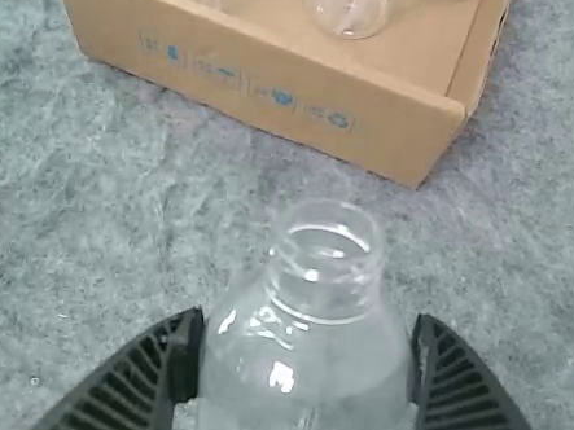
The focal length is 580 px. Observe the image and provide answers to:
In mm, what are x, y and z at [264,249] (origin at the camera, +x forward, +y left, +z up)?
(223, 8, -13)

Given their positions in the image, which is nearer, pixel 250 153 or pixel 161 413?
pixel 161 413

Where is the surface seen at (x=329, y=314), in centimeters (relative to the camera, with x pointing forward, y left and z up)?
(12.0, -0.9, -2.0)

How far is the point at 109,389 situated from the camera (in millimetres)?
101

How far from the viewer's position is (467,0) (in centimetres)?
29.0

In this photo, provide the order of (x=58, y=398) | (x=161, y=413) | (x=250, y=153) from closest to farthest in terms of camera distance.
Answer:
(x=161, y=413) < (x=58, y=398) < (x=250, y=153)

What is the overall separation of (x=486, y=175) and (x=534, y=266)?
0.042 meters

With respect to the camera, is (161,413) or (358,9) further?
(358,9)

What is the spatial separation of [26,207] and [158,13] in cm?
8.8

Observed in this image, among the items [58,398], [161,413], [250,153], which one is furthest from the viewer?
[250,153]

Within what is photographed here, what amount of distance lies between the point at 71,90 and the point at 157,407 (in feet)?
0.611

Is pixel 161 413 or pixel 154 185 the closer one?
pixel 161 413

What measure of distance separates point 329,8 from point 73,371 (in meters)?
0.195

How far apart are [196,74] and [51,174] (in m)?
0.069

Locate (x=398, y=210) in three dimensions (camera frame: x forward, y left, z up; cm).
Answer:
(23.4, -4.5, 0.2)

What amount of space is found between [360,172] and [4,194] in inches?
5.51

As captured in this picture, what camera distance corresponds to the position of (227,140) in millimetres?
242

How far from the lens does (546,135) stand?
0.257m

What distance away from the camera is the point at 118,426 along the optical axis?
0.094 metres

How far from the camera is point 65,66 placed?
257mm

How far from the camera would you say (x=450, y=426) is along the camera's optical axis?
9.7 centimetres

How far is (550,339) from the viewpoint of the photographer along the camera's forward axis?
21.8 centimetres

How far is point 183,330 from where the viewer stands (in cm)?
12.2
